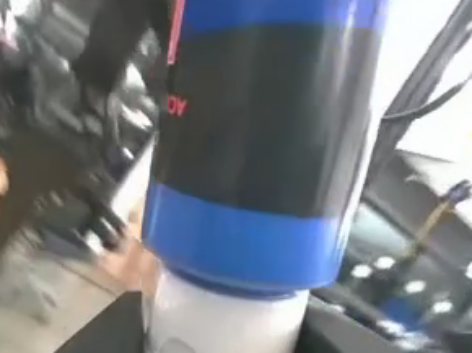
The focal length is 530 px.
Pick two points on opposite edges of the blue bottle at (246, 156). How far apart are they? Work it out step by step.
True size ≈ 3.3 cm
Edges: (158, 138), (364, 182)
Apparent size = sqrt((364 - 158)^2 + (182 - 138)^2) = 211 px
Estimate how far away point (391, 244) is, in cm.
352.6
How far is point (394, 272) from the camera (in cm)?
355.6
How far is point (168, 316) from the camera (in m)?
0.088
